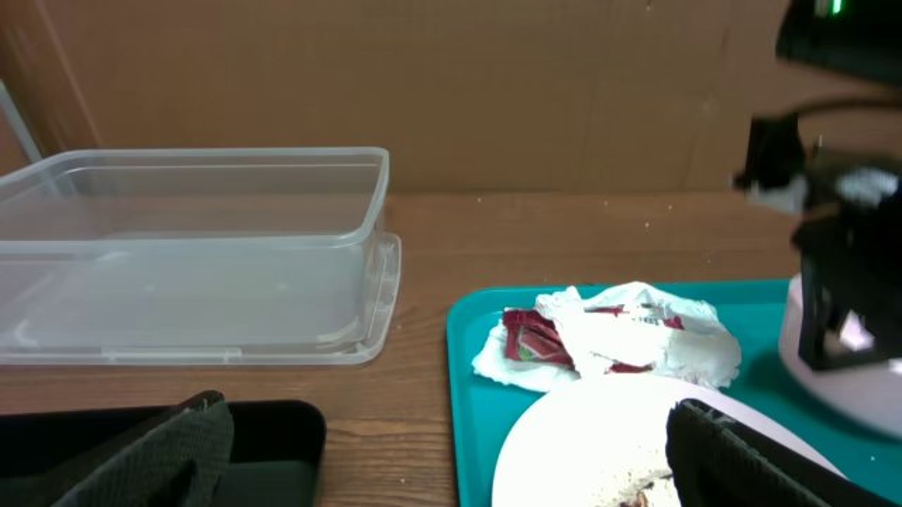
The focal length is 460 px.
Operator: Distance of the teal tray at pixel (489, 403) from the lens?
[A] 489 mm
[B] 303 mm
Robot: B
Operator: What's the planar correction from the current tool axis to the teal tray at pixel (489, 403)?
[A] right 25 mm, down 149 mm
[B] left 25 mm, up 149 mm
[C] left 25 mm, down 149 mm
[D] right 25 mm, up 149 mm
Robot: A
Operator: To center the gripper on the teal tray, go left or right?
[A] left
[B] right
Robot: B
